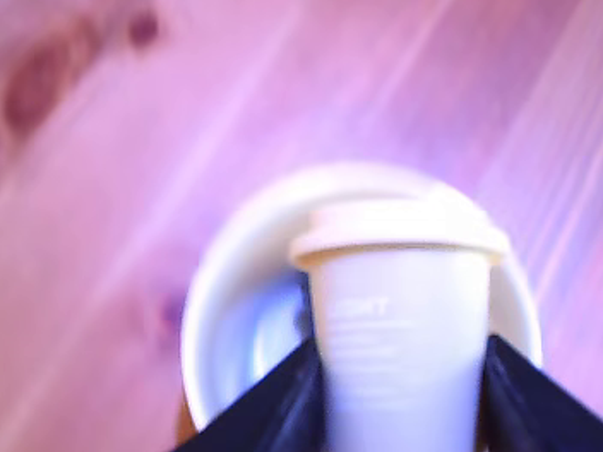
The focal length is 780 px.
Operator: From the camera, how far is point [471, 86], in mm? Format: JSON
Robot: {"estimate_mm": 282}
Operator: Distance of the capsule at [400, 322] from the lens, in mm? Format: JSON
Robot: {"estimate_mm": 120}
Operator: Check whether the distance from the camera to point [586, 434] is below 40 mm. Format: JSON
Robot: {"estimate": false}
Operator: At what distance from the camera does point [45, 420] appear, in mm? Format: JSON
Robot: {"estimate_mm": 250}
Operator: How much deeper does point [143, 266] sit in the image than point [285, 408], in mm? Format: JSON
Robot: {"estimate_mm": 156}
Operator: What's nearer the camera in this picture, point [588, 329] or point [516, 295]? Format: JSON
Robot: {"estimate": "point [516, 295]"}
